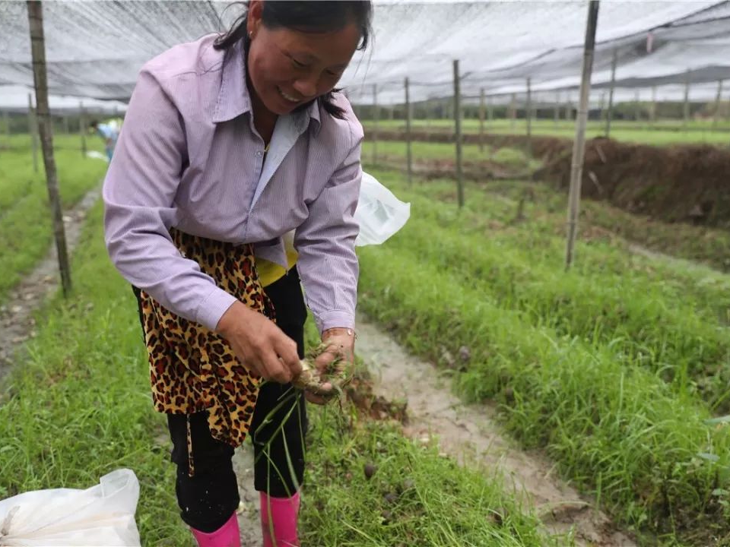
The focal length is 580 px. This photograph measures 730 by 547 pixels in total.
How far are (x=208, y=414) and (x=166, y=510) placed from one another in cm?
89

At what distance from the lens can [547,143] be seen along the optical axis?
15.0 metres

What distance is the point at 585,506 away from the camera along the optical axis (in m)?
2.39

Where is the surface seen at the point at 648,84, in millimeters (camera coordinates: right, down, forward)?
(5774, -3852, 11906)

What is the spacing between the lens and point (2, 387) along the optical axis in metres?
3.27

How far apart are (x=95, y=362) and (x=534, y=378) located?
2339 mm

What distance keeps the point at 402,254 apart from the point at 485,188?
6.25m

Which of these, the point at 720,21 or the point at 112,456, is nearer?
the point at 112,456

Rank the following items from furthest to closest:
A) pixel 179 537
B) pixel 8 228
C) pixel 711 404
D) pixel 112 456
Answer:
pixel 8 228, pixel 711 404, pixel 112 456, pixel 179 537

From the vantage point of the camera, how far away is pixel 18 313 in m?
4.55

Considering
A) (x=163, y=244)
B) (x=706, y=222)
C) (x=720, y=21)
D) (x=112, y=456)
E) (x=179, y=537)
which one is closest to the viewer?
(x=163, y=244)

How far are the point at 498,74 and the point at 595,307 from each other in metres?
6.01

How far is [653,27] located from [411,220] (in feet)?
10.5

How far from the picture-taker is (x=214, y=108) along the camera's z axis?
47.0 inches

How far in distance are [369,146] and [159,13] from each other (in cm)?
1967

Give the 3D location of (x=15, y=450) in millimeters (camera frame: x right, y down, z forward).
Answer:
(-1406, 715, 2348)

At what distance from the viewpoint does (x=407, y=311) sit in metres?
4.19

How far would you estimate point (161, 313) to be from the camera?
52.4 inches

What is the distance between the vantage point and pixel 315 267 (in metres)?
1.46

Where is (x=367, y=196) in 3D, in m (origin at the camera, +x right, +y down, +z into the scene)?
(0.01, -0.30, 2.26)

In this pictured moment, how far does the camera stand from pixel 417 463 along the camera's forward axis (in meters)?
2.29

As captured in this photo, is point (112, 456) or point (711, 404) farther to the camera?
point (711, 404)

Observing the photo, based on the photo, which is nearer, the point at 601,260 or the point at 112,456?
the point at 112,456
